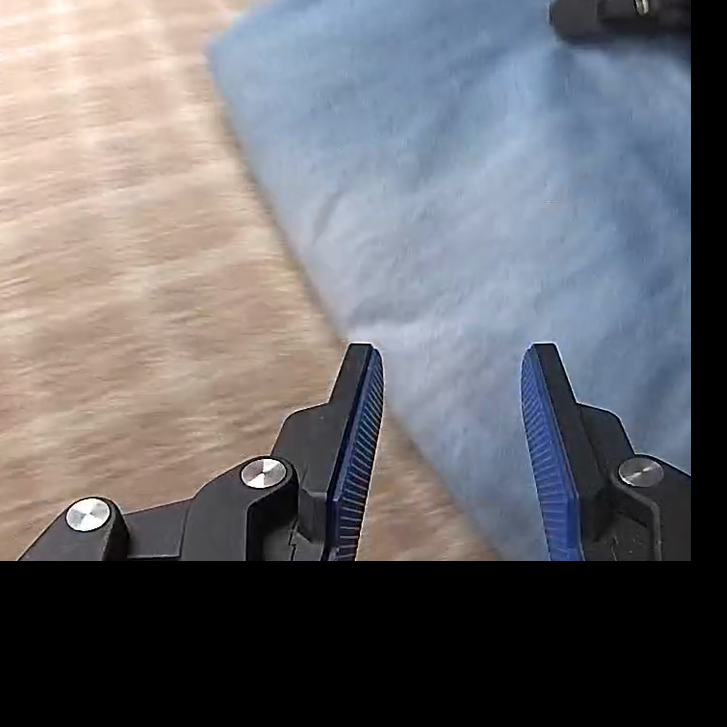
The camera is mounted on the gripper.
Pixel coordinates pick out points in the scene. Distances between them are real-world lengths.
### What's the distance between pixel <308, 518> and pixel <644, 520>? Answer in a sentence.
From pixel <308, 518> to pixel <644, 520> it is 4.5 cm.

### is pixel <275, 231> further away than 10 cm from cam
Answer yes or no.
yes

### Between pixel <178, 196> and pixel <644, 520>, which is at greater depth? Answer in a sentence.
Of the two, pixel <178, 196> and pixel <644, 520>, the farther is pixel <178, 196>.

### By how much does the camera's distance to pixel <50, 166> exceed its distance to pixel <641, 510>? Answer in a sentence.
The depth of pixel <50, 166> exceeds that of pixel <641, 510> by 19.4 cm.

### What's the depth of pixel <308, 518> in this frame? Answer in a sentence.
Looking through the camera, pixel <308, 518> is about 7.7 cm away.

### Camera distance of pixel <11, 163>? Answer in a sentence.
Pixel <11, 163> has a depth from the camera of 25.8 cm.

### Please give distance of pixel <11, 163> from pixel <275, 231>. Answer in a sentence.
Pixel <275, 231> lies at a distance from pixel <11, 163> of about 14.2 cm.

